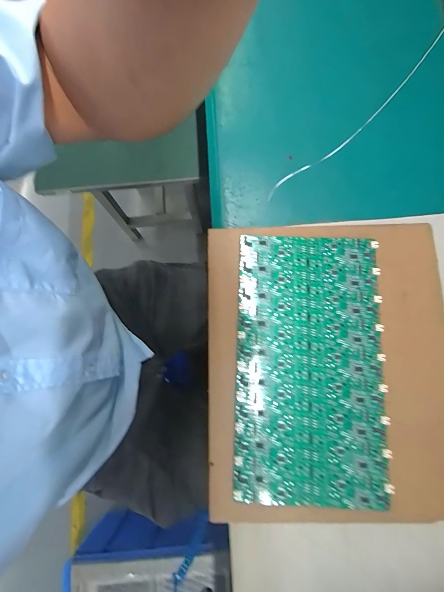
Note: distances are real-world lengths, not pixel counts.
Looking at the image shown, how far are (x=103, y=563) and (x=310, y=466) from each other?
30.47 inches

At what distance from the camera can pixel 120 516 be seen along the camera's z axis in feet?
2.874

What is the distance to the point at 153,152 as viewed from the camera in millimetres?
627

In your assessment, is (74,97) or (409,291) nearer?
(74,97)

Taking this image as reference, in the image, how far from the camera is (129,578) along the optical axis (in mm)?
689

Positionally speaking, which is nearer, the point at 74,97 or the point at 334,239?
the point at 74,97

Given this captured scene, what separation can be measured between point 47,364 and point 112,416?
142mm

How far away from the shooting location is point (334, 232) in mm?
312

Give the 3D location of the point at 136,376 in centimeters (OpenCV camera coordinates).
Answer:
(-13.0, 12.2, 43.8)

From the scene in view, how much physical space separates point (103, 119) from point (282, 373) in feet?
0.831

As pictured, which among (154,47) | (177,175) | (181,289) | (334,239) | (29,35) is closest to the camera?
(154,47)

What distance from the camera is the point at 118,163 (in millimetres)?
638

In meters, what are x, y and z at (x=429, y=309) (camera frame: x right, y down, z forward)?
(0.213, 0.014, 0.296)

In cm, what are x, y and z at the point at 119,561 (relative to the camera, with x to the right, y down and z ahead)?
(-25.4, 65.5, 71.1)

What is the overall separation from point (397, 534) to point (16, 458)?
0.354 meters

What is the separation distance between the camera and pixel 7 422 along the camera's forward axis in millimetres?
250

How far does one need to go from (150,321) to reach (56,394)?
8.18 inches

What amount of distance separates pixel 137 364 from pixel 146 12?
0.413 metres

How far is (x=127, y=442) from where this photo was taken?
0.443 metres

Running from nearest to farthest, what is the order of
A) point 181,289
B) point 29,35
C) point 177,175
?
point 29,35 → point 181,289 → point 177,175

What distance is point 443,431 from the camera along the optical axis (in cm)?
27.4

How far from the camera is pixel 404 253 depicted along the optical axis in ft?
0.997

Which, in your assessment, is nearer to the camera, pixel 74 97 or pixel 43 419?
pixel 74 97
